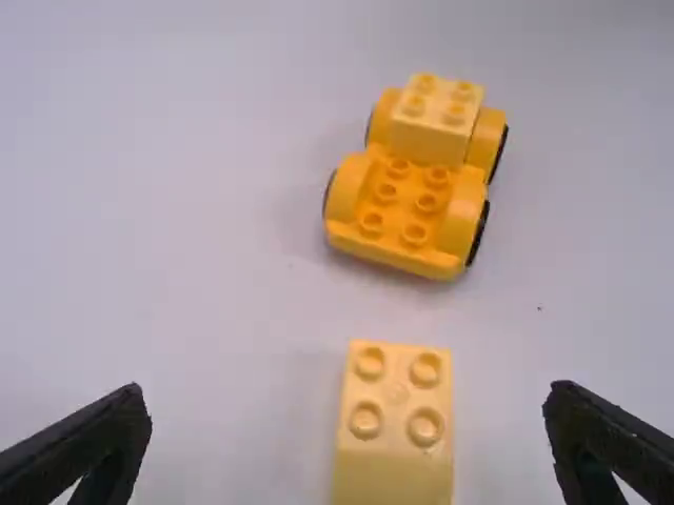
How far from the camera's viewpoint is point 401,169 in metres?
0.169

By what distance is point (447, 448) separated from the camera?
10.9cm

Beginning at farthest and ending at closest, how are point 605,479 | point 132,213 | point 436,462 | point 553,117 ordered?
point 553,117, point 132,213, point 436,462, point 605,479

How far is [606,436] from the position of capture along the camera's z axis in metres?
0.073

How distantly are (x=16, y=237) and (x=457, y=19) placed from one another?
0.291m

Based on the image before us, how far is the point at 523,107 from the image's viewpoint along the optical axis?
0.225 m

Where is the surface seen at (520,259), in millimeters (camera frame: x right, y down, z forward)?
(71, 1, 168)

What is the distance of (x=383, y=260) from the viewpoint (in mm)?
154

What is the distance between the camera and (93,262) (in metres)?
0.171

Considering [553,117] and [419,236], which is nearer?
[419,236]

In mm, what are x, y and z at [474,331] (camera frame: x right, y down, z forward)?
(47, 28, 150)

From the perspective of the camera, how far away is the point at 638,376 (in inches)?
5.49

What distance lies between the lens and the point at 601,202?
0.606ft

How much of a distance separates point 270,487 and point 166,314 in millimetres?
74

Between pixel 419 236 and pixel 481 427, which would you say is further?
pixel 419 236

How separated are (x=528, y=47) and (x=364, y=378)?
0.247 metres

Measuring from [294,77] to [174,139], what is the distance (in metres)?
0.081
